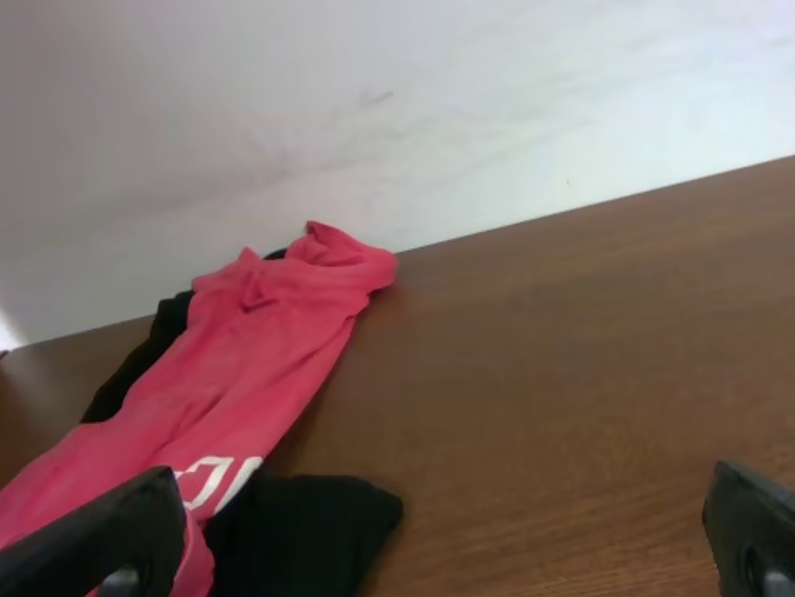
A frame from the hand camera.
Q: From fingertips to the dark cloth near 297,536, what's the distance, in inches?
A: It's 9.0in.
